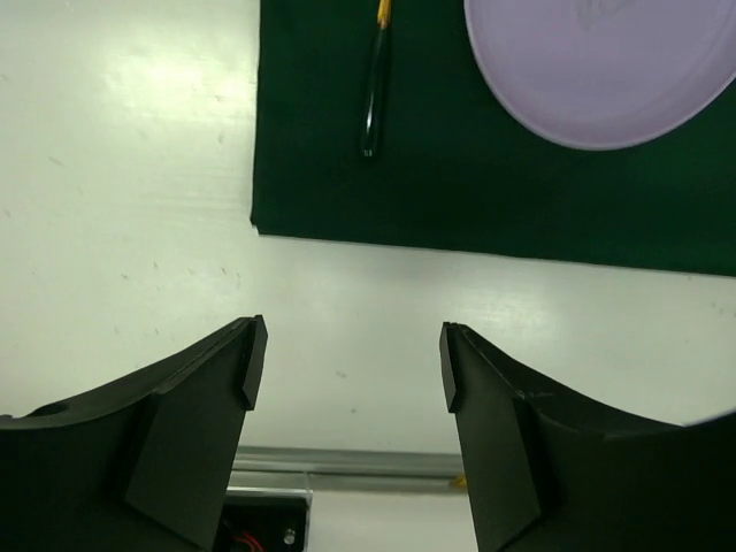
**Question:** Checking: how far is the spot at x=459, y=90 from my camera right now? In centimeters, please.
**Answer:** The depth is 30.5 cm.

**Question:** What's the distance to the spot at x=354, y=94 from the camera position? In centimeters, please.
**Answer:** It's roughly 30.2 cm from the lens.

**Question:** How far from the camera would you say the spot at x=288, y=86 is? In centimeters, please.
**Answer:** About 29.9 cm.

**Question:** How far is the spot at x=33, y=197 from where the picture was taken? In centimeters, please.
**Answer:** Somewhere near 32.2 cm.

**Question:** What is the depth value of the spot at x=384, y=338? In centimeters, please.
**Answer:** Close to 38.1 cm.

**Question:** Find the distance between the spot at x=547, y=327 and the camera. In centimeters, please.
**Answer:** It's about 38.5 cm away.

